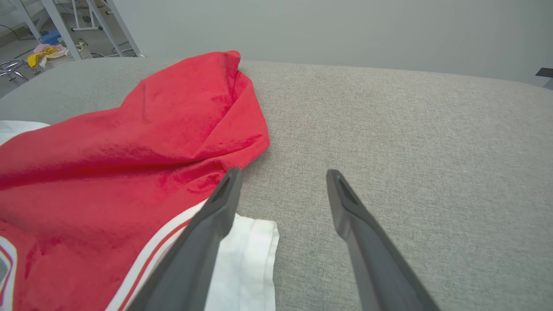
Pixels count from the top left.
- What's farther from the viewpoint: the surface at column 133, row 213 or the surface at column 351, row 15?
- The surface at column 351, row 15 is farther.
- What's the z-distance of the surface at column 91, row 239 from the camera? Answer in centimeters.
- It's roughly 17.3 cm from the lens.
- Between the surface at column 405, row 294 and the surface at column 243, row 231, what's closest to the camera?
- The surface at column 405, row 294 is in front.
